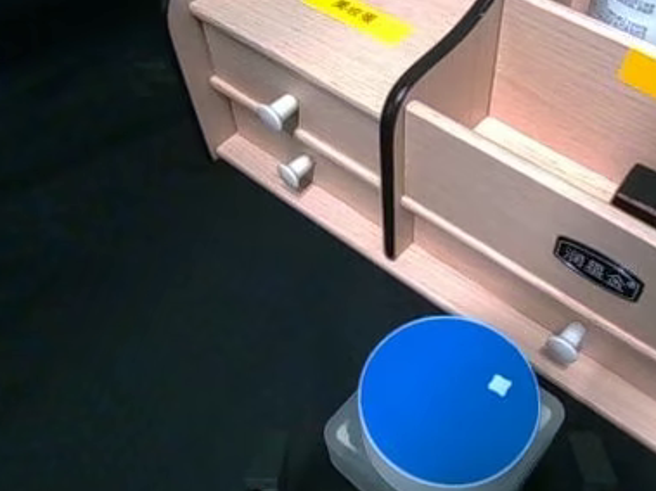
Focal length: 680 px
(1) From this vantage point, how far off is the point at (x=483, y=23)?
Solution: The point at (x=483, y=23) sits about 0.231 m away.
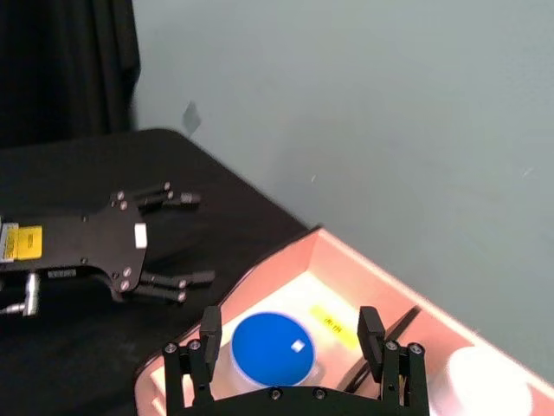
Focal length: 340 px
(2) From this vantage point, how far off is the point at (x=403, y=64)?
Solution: The point at (x=403, y=64) sits about 0.375 m away.
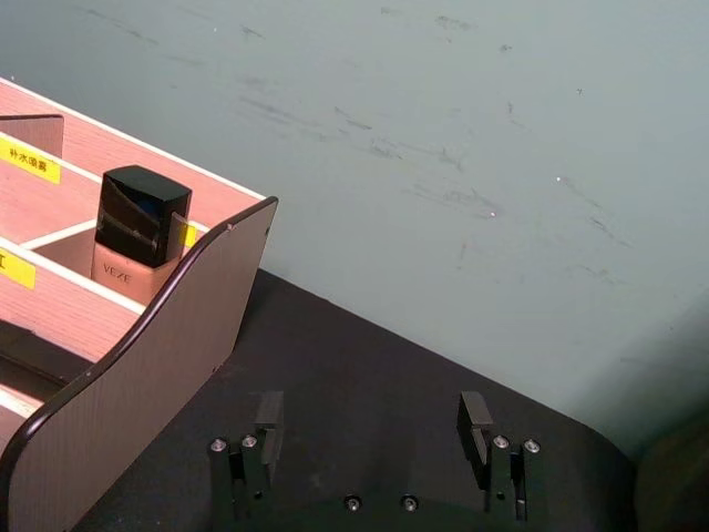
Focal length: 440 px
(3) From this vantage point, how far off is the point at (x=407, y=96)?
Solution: The point at (x=407, y=96) sits about 0.390 m away.
